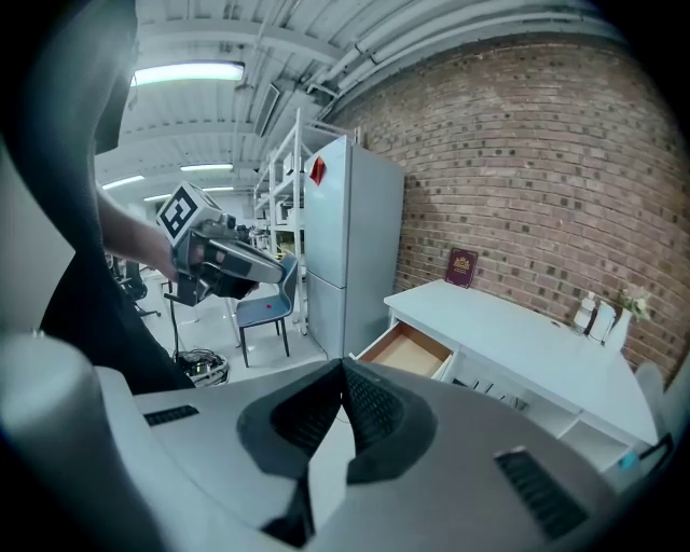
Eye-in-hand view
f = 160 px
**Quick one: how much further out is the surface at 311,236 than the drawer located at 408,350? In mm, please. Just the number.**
432

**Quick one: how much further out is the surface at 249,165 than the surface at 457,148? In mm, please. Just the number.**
2662

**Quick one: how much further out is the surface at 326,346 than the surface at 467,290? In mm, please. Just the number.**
451

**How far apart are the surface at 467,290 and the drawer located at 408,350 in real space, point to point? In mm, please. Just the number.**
511

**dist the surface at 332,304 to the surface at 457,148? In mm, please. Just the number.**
1292

